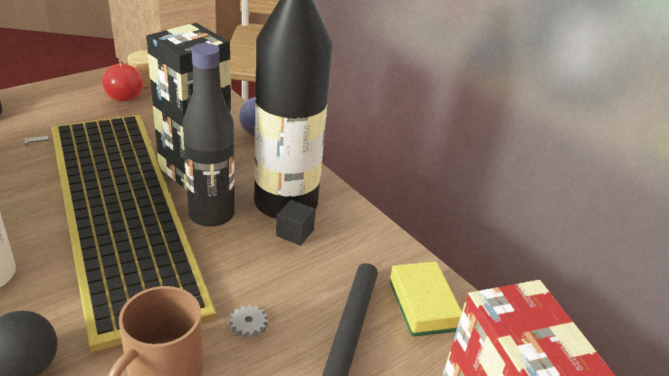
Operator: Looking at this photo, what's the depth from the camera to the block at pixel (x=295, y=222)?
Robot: 77.2cm from the camera.
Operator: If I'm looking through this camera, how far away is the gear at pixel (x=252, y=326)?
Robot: It's 66.9cm away.
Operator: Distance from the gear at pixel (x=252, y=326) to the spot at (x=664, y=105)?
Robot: I'd say 54.2cm.
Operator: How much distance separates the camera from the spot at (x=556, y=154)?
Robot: It's about 88.7cm away.
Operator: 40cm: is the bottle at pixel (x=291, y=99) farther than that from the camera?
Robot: yes
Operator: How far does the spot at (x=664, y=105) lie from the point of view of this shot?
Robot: Roughly 74.5cm.
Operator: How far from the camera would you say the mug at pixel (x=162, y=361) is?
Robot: Looks like 56.6cm.
